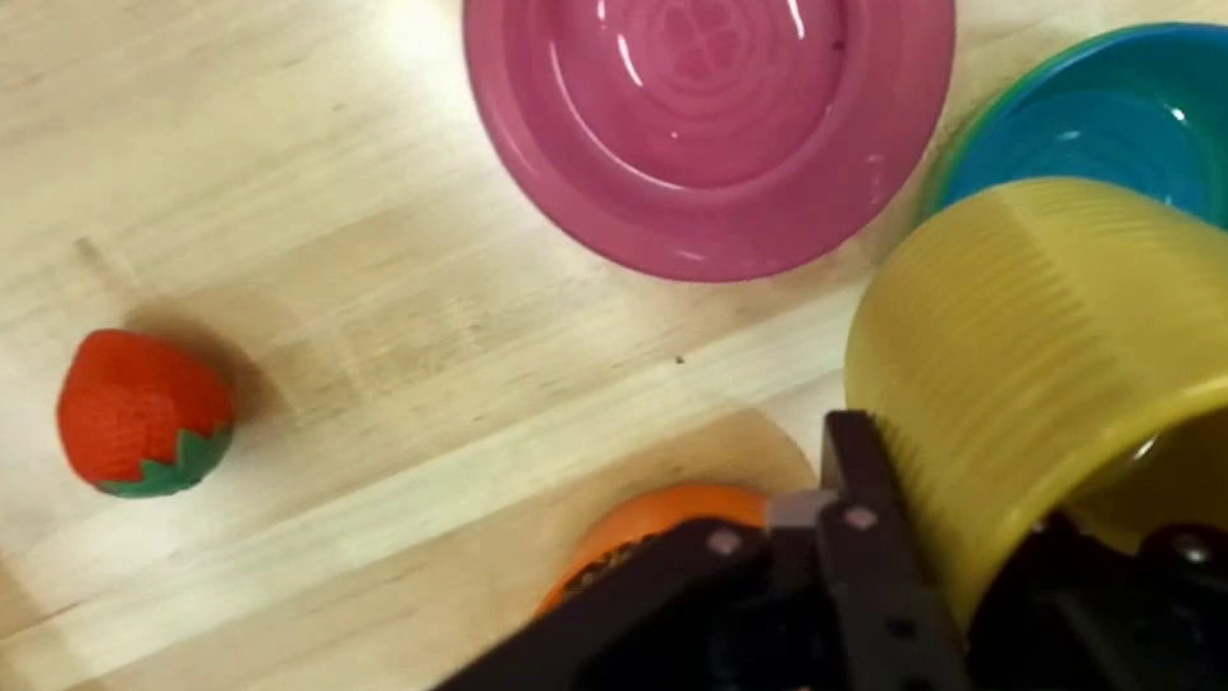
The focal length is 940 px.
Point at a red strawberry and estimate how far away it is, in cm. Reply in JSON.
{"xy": [145, 413], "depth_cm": 25.5}
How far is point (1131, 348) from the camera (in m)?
0.115
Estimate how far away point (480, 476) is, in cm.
31.6
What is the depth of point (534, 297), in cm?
29.5
